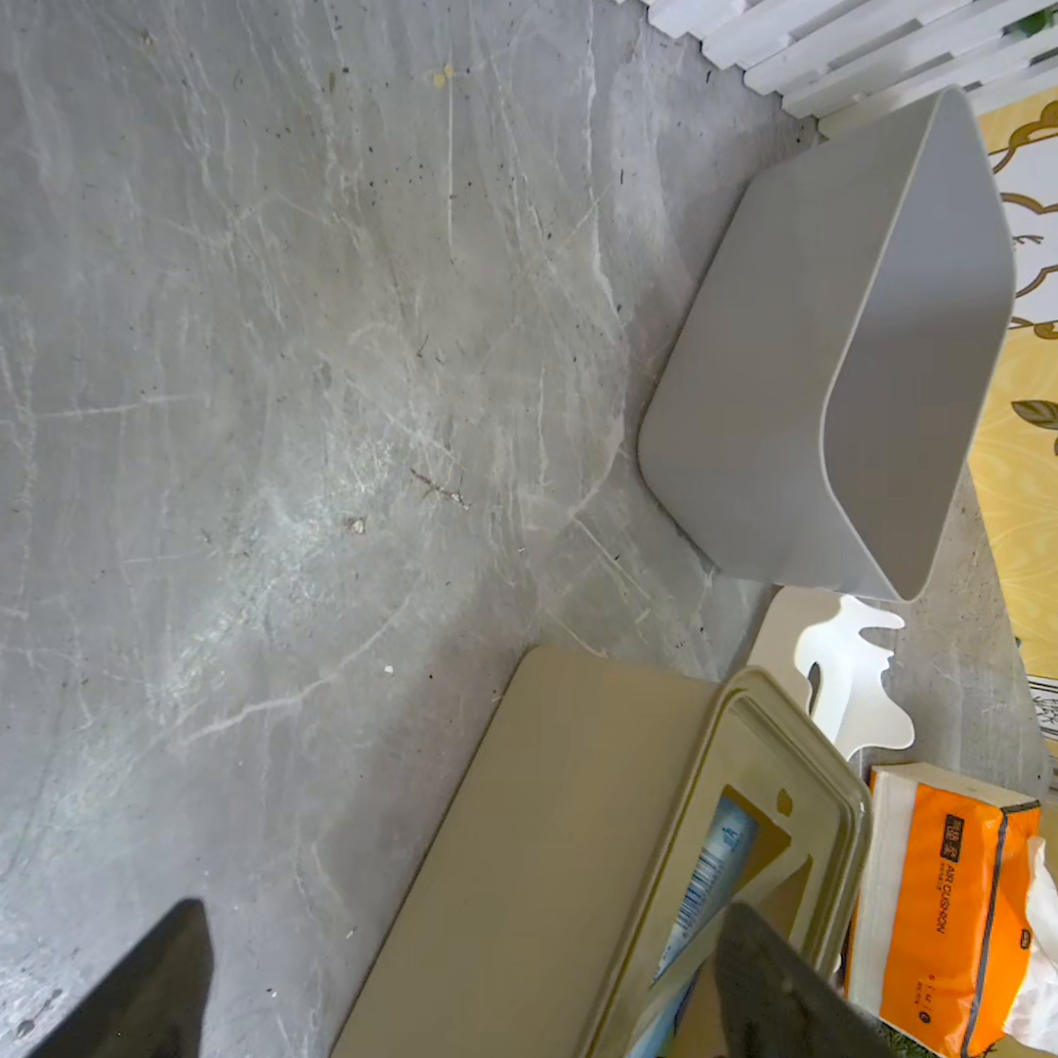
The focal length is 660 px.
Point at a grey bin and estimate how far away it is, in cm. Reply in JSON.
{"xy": [778, 354], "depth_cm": 25.5}
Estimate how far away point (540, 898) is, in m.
0.212
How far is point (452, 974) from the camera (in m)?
0.220
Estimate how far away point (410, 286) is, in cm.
23.1
